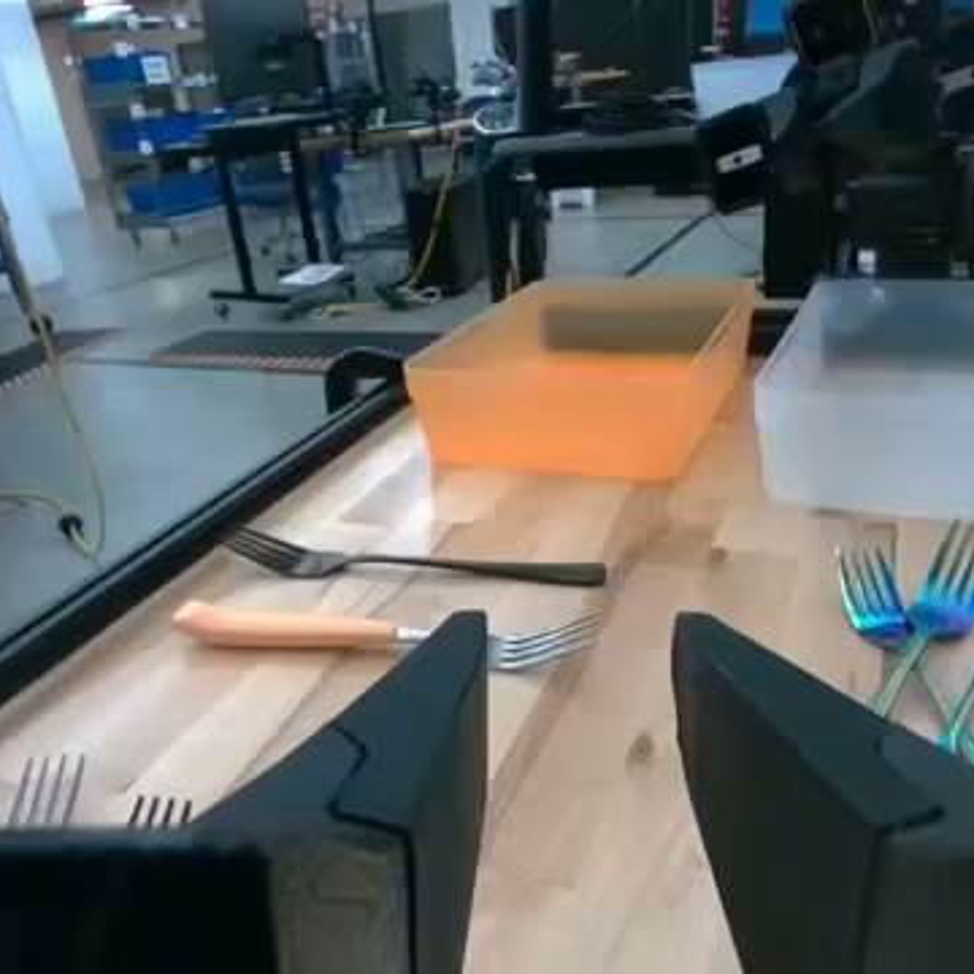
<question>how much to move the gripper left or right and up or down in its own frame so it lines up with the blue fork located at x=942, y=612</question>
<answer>17.4 cm right, 11.6 cm down.</answer>
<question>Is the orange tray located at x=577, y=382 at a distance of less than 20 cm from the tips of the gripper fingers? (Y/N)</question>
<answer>N.</answer>
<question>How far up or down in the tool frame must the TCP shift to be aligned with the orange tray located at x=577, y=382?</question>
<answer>5.7 cm down.</answer>
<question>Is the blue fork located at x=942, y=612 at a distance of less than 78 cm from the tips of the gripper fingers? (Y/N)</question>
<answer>Y.</answer>
